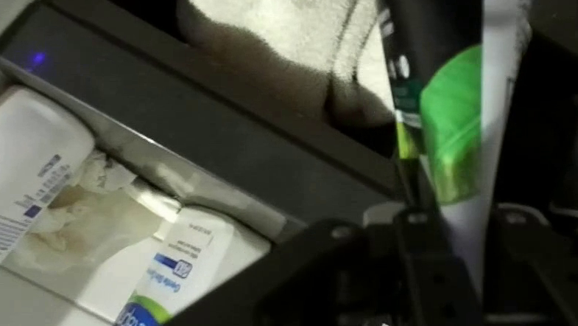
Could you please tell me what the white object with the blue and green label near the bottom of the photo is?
It is a white plastic bottle.

distance camera the surface at <311, 39>
Answer in a sentence.
That's 32.1 cm.

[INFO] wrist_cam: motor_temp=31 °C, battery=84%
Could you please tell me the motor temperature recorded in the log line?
31 °C

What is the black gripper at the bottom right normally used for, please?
Grasping and holding things

Now determine: the Cetaphil bottle @ <156, 302> or the surface at <490, 21>, which is farther from the camera? Tell me briefly.
Probably the Cetaphil bottle @ <156, 302>.

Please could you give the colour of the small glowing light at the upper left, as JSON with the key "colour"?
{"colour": "blue"}

Does the surface at <250, 271> lie beyond 4.7 cm of the camera?
Yes

